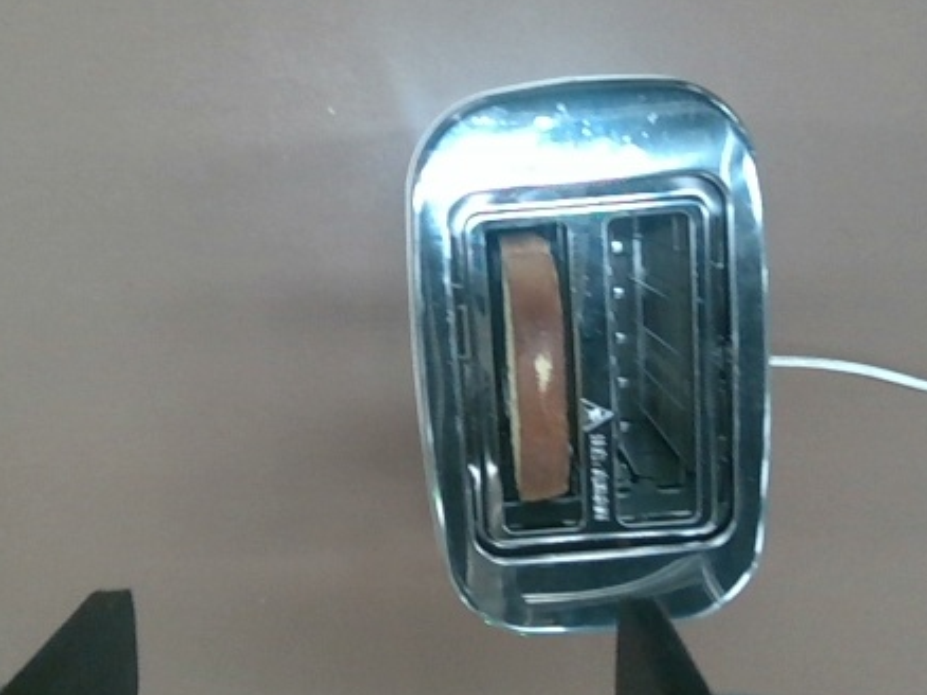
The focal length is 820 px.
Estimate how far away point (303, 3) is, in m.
0.513
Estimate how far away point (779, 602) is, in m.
0.571
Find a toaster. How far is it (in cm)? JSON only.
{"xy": [593, 123], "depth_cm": 34.3}
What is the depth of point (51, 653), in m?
0.124
